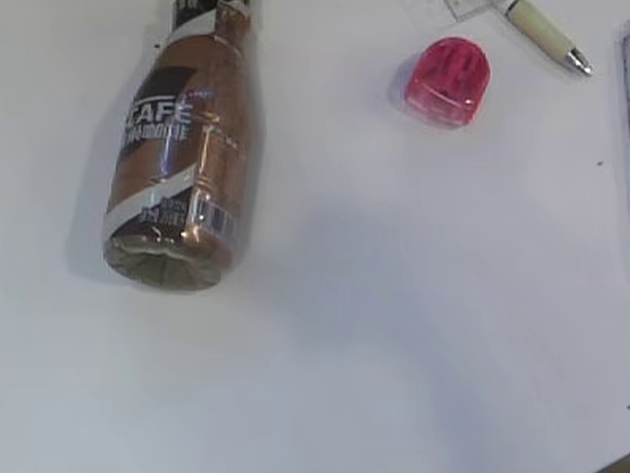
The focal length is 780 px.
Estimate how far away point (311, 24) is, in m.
0.41
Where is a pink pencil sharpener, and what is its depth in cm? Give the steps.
Location: (446, 91)
Opposite edges: (416, 66), (482, 96)
Apparent span = sqrt((482 - 416)**2 + (96 - 66)**2) = 72 px
True span ~ 3.6 cm
Distance = focal length * true span / apparent span = 780 * 3.6 / 72 = 39.0 cm
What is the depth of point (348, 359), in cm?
37.2
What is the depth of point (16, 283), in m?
0.38
